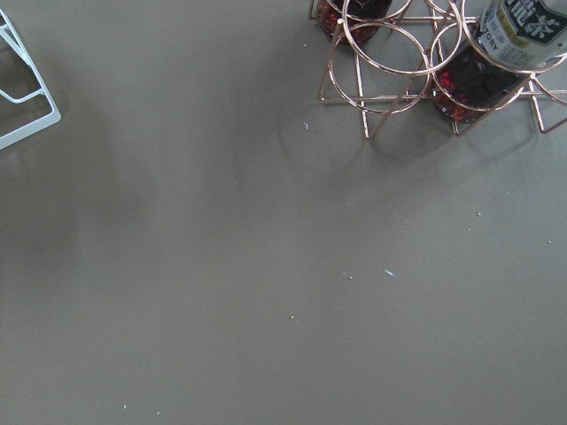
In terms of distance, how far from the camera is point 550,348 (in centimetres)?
36.1

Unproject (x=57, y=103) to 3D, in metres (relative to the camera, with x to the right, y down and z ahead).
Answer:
(-0.210, -0.103, 0.380)

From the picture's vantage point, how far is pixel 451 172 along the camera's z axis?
15.43 inches

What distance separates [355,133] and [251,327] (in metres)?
0.203

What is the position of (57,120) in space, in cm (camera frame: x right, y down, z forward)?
(-20.7, -8.6, 37.5)

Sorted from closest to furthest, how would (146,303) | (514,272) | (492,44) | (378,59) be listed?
(492,44) → (146,303) → (514,272) → (378,59)

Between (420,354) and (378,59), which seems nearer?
(420,354)

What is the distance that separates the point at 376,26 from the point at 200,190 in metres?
0.230

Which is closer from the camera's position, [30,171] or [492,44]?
[492,44]

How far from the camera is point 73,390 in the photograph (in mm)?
328

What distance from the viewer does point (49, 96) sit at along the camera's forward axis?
1.219 ft

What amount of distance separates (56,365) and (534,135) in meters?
0.482

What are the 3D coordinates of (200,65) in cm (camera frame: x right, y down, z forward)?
(-8.0, -14.4, 39.8)

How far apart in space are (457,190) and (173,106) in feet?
0.915

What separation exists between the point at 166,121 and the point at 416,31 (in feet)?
0.881

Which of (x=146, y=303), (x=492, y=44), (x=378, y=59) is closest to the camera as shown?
(x=492, y=44)

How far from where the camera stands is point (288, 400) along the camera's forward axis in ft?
1.106

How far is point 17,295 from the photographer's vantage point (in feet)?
1.117

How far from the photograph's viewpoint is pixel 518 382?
1.157 ft

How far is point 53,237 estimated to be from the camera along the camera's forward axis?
1.158ft

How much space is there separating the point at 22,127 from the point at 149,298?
19.1cm

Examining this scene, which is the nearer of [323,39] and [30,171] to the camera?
[30,171]

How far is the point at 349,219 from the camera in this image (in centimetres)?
37.5
